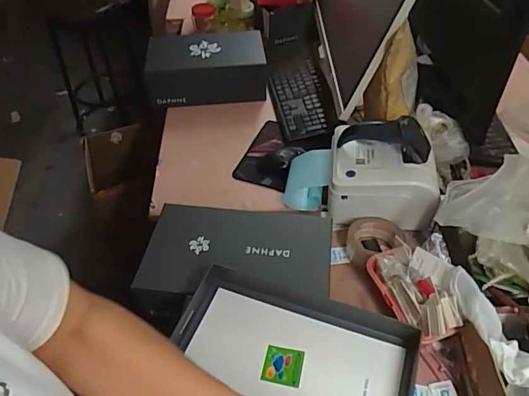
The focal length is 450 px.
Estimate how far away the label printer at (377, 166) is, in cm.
84.5
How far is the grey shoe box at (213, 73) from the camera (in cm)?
114.8
